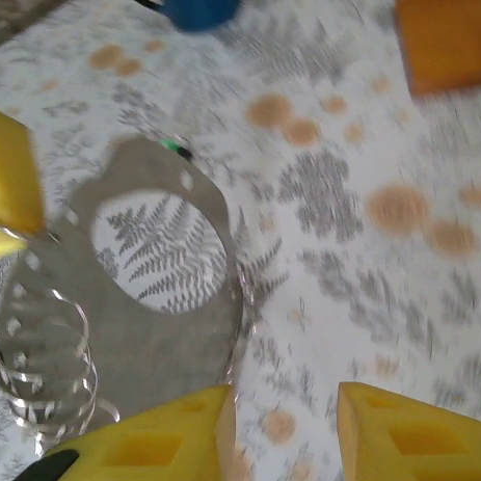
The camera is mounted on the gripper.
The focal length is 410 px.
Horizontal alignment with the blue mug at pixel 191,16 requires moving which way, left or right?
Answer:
left
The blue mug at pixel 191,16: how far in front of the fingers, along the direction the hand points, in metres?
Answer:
0.398 metres
